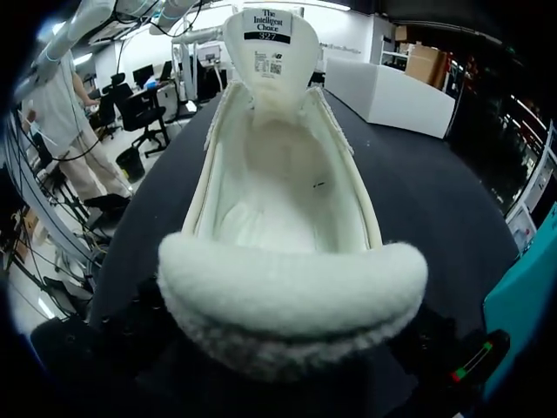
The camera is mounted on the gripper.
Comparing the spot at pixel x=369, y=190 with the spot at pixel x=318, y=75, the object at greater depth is the spot at pixel x=318, y=75.
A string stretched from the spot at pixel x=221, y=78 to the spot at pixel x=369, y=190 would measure 4.3 m.
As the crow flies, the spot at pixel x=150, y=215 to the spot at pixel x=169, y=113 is 2.1 m.
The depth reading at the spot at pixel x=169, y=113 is 1.6 m.
